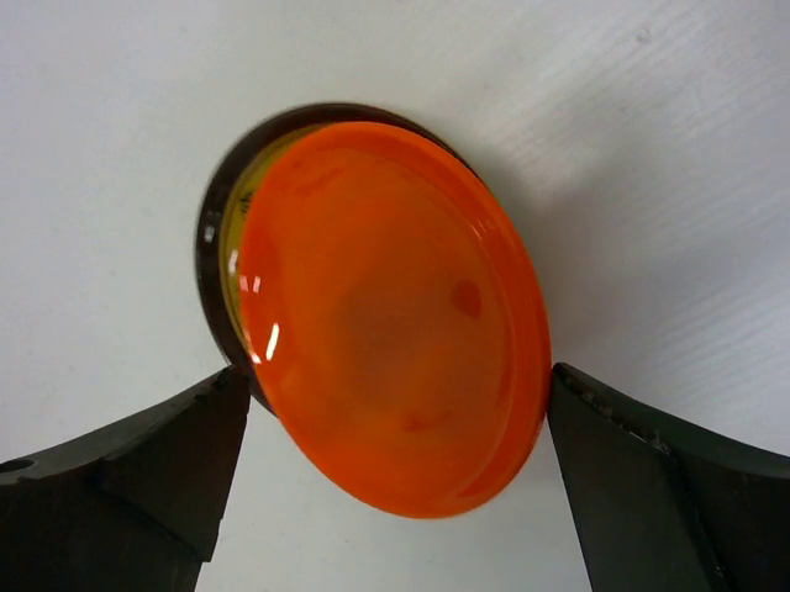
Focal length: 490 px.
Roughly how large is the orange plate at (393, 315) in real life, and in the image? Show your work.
True span ≈ 13.5 cm
Opposite edges: (303, 138), (485, 501)
Span in pixels = √((485 − 303)² + (501 − 138)²) = 406 px
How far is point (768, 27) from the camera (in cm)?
13.8
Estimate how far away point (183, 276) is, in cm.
24.9
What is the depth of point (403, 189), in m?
0.160
